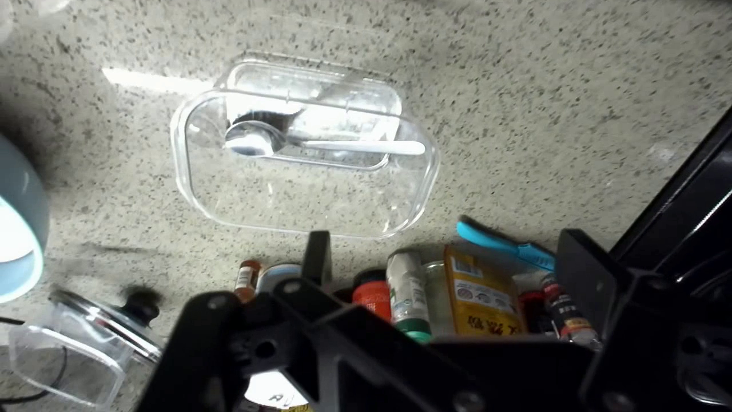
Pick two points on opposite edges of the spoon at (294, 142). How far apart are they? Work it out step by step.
Physical size ≈ 16.9 cm
Edge pixels: (225, 135), (403, 155)
Size in the image = √((403 − 225)² + (155 − 135)²) = 179 px
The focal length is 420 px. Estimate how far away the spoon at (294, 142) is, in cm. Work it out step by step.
Distance = focal length × physical size ÷ size in the image = 420 × 16.9 ÷ 179 = 39.7 cm
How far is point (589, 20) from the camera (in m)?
0.334
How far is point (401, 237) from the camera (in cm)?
49.9
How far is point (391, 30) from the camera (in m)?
0.332
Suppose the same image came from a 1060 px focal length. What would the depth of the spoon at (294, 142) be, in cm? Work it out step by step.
Distance = focal length × physical size ÷ size in the image = 1060 × 16.9 ÷ 179 = 100.1 cm
